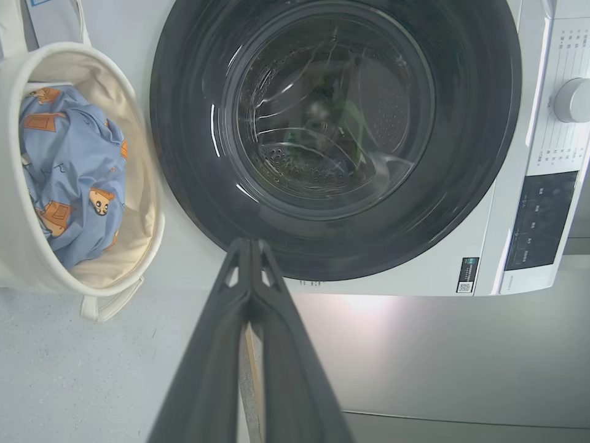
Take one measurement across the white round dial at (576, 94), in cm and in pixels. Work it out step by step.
Actual span ≈ 5.7 cm
Edge pixels: (575, 122), (577, 77)
Span in the image = √((577 - 575)² + (122 - 77)²) = 45 px
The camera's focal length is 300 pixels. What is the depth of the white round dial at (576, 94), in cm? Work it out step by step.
Distance from the camera = focal length × actual span / span in the image = 300 × 5.7 / 45 = 38.0 cm
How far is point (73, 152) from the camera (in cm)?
33.5
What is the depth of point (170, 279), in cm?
62.3
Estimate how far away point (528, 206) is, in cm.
44.3
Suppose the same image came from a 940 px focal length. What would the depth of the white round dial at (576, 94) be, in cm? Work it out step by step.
Distance from the camera = focal length × actual span / span in the image = 940 × 5.7 / 45 = 119.1 cm
